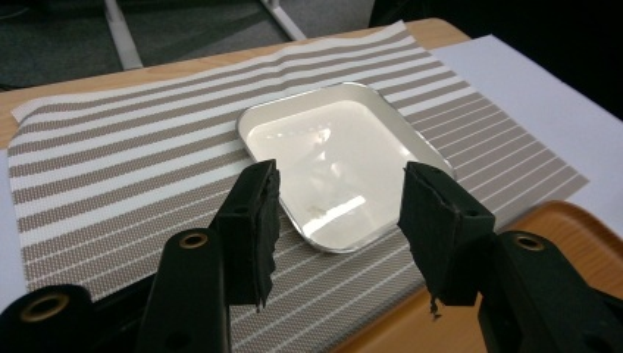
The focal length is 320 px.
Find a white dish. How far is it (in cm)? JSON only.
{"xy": [340, 140], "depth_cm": 29.5}
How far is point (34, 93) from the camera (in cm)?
29.6
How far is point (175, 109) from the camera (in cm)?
28.6
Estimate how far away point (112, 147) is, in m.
0.249
